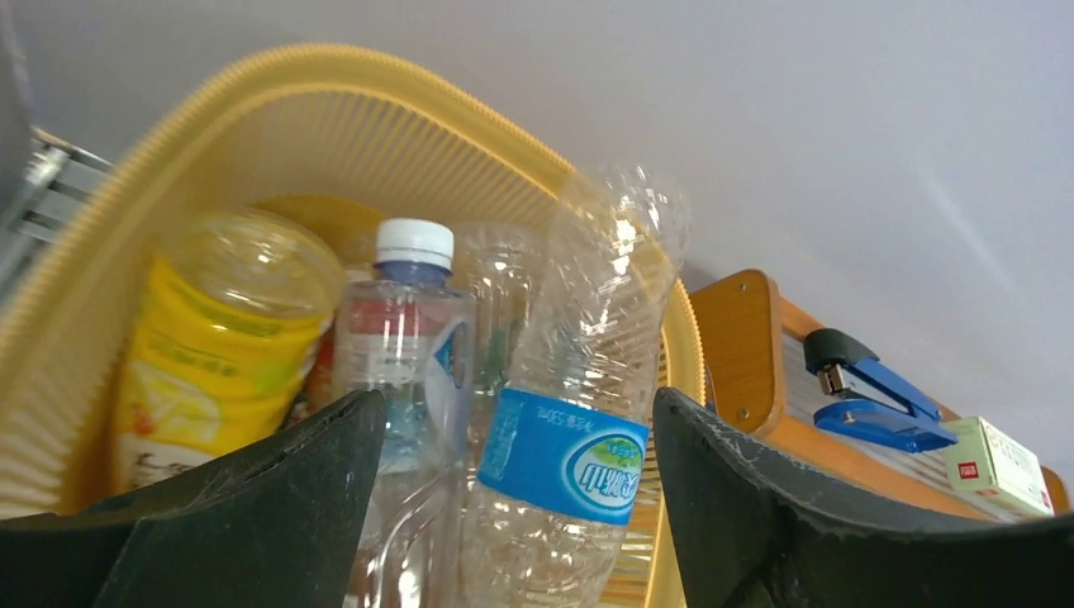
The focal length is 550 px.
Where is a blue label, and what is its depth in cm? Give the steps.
Pixel: (565, 450)
Opposite edges: (488, 437), (639, 479)
Size in the image = √((639 − 488)² + (479 − 437)²) = 157 px
True size ≈ 6.0 cm
Depth = focal length × true size / size in the image = 550 × 6.0 / 157 = 21.0 cm
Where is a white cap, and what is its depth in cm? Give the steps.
Pixel: (412, 240)
Opposite edges: (376, 239), (453, 246)
Size in the image = √((453 − 376)² + (246 − 239)²) = 77 px
True size ≈ 3.1 cm
Depth = focal length × true size / size in the image = 550 × 3.1 / 77 = 22.1 cm
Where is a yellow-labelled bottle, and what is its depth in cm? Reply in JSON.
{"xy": [243, 285], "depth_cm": 20.2}
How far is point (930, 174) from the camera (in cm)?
31.2
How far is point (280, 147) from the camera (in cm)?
22.8
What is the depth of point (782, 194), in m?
0.337
